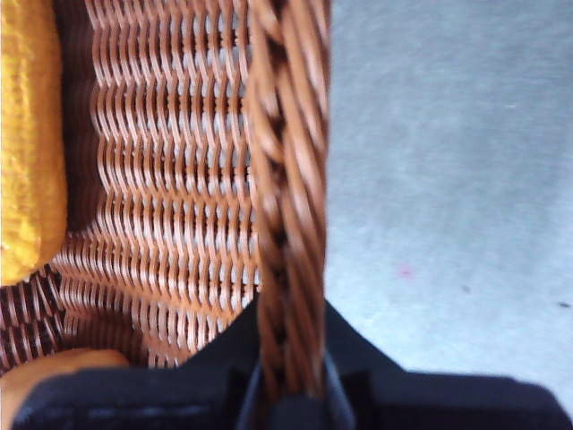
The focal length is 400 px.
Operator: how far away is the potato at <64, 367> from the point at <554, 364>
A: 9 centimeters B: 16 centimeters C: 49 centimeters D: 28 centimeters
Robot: D
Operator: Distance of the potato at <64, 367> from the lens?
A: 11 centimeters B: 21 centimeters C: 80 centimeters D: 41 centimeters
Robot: B
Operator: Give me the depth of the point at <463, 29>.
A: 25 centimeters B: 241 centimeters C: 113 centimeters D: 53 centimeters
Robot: A
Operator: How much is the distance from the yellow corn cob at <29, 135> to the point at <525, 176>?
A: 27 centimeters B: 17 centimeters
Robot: A
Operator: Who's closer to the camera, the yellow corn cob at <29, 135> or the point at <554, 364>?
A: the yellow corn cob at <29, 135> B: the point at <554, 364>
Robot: A
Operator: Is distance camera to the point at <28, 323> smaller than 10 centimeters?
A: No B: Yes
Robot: A
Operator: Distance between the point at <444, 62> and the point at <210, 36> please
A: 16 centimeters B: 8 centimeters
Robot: A
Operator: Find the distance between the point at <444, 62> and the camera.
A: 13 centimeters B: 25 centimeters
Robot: B
